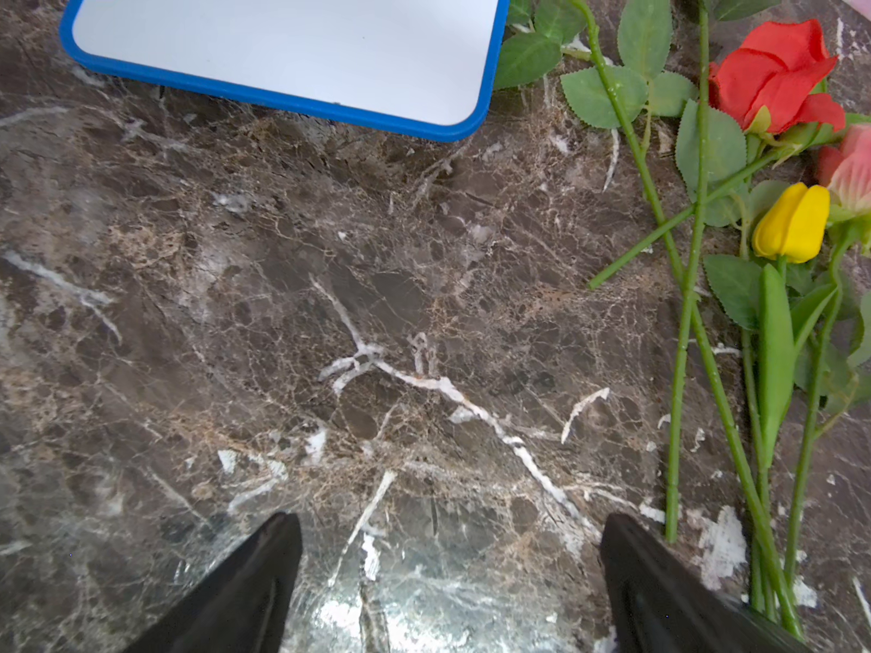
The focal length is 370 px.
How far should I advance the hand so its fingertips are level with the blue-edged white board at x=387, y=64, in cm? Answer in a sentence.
In the pointing direction, the distance still to close between the jaws and the blue-edged white board at x=387, y=64 is 15.1 cm.
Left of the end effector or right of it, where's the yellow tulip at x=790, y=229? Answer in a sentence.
Horizontally, the yellow tulip at x=790, y=229 is offset from the gripper to the right.
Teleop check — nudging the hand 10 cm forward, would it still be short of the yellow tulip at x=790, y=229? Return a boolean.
True
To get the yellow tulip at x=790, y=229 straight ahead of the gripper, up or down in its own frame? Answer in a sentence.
To aim directly at the yellow tulip at x=790, y=229, the end effector must shift, in its own frame, up.
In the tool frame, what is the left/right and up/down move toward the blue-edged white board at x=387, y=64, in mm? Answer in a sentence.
To center the blue-edged white board at x=387, y=64 on the tool axis, the gripper moves 30 mm left and 114 mm up.
